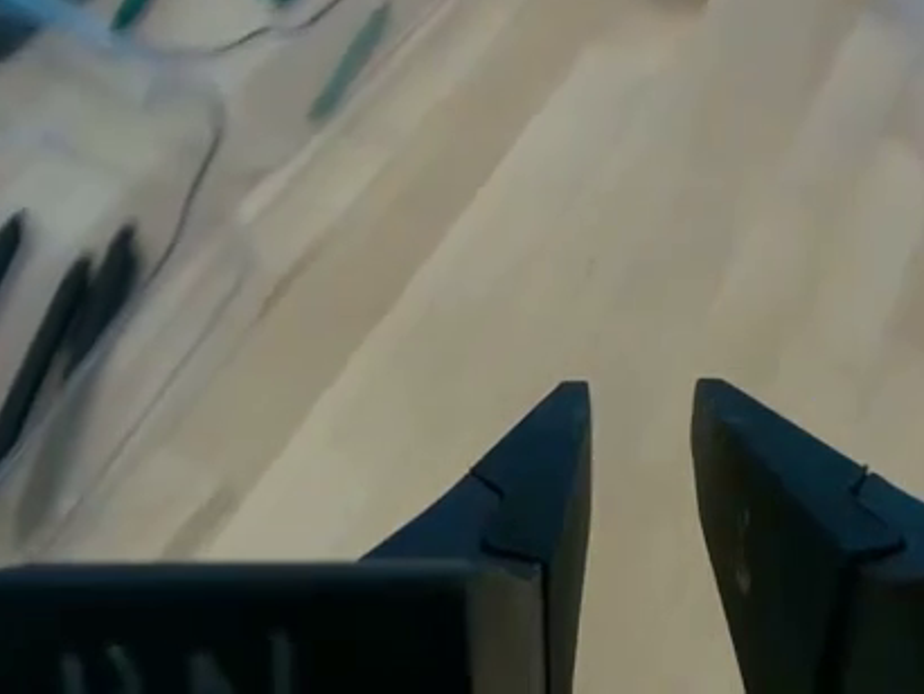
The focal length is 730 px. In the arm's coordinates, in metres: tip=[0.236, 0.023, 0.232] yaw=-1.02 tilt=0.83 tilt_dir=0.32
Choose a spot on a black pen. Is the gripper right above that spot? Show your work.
Black pen: at (46, 345)
Spot straight below the gripper: (466, 572)
Offset right in the picture ≈ -0.192 m
Offset up in the picture ≈ 0.091 m
Picture right, in the arm's axes = (cos(yaw), sin(yaw)) = (cos(-1.02), sin(-1.02)) = (0.523, -0.852)
Picture up, in the arm's axes = (-sin(yaw), cos(yaw)) = (0.852, 0.523)
Move = offset right × picture right + offset up × picture up = -0.192 × (0.523, -0.852) + 0.091 × (0.852, 0.523) = (-0.023, 0.211) m
New position = tip + move = (0.236, 0.023) + (-0.023, 0.211) = (0.213, 0.234) m
Length of the move = √((-0.023)² + 0.211²) = 0.212 m
Lined up (within 0.02 m)? 0.212 ≥ 0.02, so no
